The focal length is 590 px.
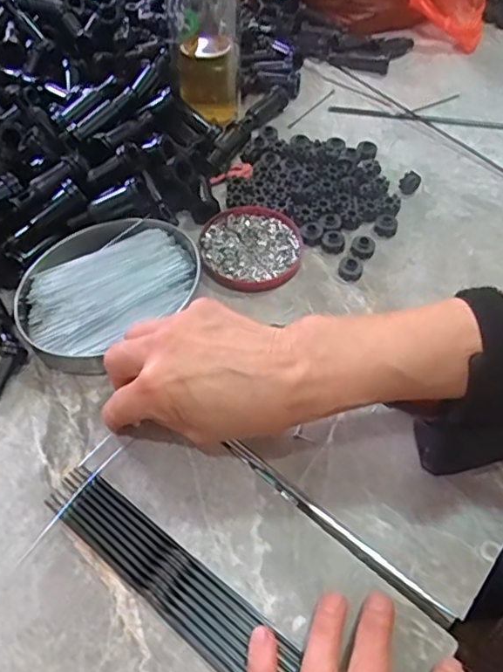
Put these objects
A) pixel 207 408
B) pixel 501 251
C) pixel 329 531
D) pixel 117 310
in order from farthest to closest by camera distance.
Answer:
1. pixel 501 251
2. pixel 117 310
3. pixel 329 531
4. pixel 207 408

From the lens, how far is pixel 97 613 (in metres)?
0.321

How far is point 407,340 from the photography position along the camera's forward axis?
1.027ft

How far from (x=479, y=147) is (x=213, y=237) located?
0.283 m

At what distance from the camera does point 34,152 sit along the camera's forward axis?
46.9cm

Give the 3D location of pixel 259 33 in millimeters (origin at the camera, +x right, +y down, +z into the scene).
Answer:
(9, -335, 629)

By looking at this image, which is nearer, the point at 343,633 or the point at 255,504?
the point at 343,633

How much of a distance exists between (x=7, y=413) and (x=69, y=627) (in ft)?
0.450

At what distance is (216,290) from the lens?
0.449 metres

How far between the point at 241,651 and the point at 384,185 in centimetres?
37.0

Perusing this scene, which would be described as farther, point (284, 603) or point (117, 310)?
point (117, 310)

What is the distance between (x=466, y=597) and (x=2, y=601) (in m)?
0.249

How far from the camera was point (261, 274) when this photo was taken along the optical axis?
454 millimetres

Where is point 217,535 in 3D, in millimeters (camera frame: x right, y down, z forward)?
(-19, 113, 346)

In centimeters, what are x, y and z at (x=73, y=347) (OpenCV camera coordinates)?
(-12.1, 0.7, 40.2)

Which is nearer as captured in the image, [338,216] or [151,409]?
[151,409]

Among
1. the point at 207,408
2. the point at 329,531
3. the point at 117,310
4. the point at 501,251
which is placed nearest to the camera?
the point at 207,408

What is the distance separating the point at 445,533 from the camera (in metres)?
0.349

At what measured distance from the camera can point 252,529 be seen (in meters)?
0.349

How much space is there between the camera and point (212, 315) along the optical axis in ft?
1.097

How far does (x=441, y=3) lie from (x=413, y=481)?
540 millimetres

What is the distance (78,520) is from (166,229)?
220 millimetres

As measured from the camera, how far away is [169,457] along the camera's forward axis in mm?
371
